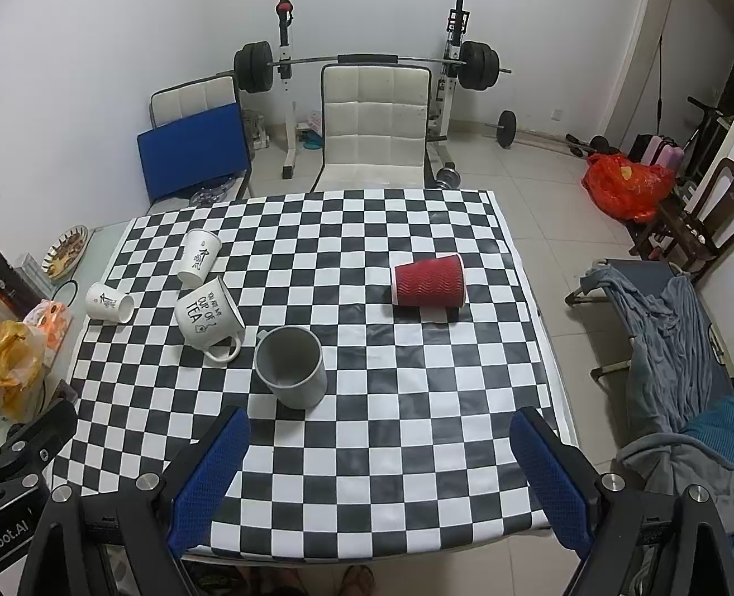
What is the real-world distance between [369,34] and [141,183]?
172.2 centimetres

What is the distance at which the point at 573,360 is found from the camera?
1403mm

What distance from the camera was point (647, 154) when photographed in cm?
194.0

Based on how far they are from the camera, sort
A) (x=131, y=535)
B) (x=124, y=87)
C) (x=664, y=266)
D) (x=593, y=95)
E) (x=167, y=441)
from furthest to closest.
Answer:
(x=593, y=95)
(x=664, y=266)
(x=124, y=87)
(x=167, y=441)
(x=131, y=535)

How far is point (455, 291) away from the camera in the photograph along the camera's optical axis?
567 millimetres

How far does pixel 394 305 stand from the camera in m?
0.635

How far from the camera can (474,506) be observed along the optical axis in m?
0.428

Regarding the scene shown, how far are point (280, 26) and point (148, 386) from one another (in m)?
2.141

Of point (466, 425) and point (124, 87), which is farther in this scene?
point (124, 87)

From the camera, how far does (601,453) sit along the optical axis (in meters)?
1.135

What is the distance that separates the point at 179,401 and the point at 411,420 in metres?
0.399

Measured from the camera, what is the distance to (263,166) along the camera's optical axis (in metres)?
2.279

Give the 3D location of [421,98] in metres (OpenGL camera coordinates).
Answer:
(0.209, 0.800, -1.204)

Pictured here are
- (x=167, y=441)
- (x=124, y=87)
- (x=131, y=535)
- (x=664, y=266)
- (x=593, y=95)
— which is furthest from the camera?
(x=593, y=95)

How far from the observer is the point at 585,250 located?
182.0 centimetres

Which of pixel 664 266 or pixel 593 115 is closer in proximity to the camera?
pixel 664 266

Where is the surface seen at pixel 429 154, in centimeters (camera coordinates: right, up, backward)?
(44.0, 102.9, -229.8)

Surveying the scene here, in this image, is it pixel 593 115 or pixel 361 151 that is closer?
pixel 361 151

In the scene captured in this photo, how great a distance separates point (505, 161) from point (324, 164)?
1.585 meters

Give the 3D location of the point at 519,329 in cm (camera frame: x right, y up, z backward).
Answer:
(28.5, -5.8, -60.5)

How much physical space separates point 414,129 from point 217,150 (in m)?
0.853

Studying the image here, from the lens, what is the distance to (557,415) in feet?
1.654

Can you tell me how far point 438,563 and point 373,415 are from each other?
907 mm
